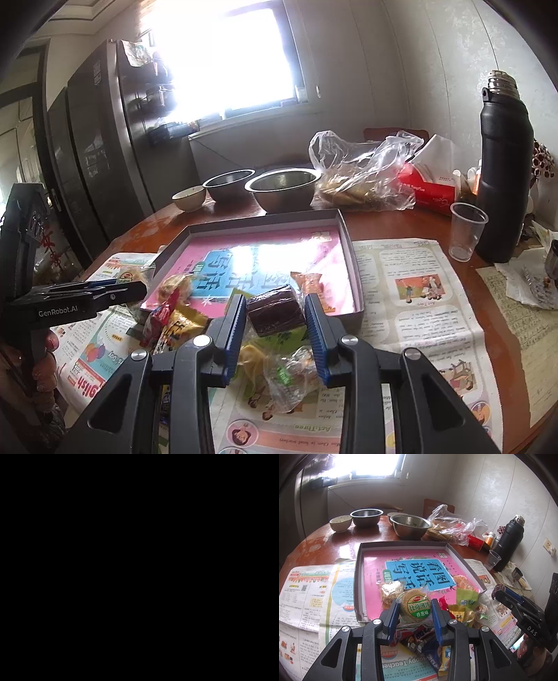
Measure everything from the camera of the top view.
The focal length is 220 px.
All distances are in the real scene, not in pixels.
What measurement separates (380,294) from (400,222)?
193mm

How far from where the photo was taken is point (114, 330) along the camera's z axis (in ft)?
0.774

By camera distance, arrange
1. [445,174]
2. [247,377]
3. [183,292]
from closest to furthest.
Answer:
[247,377] → [183,292] → [445,174]

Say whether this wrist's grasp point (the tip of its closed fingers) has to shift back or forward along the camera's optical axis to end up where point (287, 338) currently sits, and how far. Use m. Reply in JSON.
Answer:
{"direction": "forward", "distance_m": 0.047}

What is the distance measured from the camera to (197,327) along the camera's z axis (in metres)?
0.157

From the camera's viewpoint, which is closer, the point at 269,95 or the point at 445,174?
the point at 445,174

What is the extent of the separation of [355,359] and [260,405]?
139 mm

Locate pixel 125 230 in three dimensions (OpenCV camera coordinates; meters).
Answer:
(-0.871, -0.082, 1.005)

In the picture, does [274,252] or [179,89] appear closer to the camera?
[274,252]

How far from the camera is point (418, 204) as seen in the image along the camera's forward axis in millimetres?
392

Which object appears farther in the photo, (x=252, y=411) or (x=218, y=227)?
(x=218, y=227)

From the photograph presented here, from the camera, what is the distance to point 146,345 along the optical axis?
20.5 centimetres

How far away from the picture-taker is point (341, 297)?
22.9cm

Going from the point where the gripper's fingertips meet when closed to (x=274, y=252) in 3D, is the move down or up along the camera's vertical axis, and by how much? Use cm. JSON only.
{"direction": "up", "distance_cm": 2.4}

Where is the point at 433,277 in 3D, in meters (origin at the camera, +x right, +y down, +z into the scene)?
(0.207, 0.044, 0.224)

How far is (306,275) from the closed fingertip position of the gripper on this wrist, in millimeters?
115

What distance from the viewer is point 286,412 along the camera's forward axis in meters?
0.140

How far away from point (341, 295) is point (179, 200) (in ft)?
1.736

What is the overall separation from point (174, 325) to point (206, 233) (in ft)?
0.904

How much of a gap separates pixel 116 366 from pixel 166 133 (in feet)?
3.503

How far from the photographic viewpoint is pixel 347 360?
0.221ft

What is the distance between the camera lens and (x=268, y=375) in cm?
15.0

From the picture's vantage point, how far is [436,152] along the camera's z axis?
0.324 meters

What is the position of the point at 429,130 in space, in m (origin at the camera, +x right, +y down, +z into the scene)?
(0.870, -0.645, 0.864)

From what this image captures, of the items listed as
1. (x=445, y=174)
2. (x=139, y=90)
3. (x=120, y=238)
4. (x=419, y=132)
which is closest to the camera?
(x=445, y=174)

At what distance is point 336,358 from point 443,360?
0.559 ft

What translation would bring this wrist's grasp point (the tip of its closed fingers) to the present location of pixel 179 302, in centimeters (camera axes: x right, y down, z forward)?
(-9.2, 1.8, 5.2)
